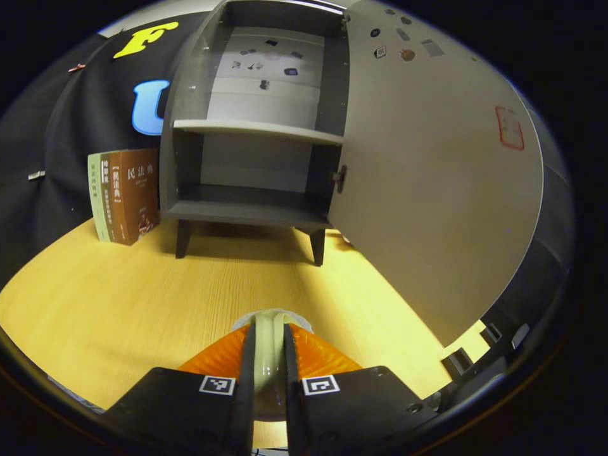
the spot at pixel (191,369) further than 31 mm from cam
Yes.
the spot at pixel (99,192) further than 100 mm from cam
Yes.
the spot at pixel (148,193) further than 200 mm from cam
Yes.
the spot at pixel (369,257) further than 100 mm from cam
Yes.
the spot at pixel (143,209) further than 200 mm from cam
Yes.
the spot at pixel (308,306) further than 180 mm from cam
Yes.
